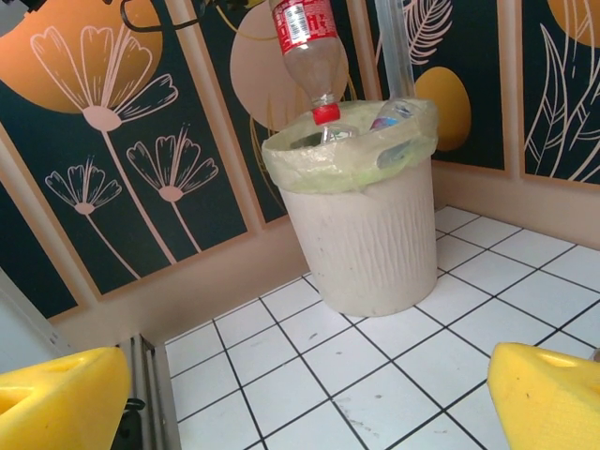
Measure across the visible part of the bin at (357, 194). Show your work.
Actual span ≈ 38.5 cm
Edge pixels: (349, 102), (349, 314)
Span in pixels = 314 - 102 = 212 px
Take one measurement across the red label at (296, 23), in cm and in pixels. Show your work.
Actual span ≈ 6.0 cm
Edge pixels: (276, 29), (332, 14)
Span in pixels = √((332 - 276)² + (29 - 14)²) = 58 px
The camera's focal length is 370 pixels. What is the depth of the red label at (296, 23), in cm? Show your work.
Distance = focal length × actual span / span in pixels = 370 × 6.0 / 58 = 38.3 cm
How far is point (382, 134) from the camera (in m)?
0.463
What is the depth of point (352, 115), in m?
0.687
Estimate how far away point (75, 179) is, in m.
0.633
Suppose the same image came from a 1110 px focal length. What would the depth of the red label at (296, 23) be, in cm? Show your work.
Distance = focal length × actual span / span in pixels = 1110 × 6.0 / 58 = 114.8 cm
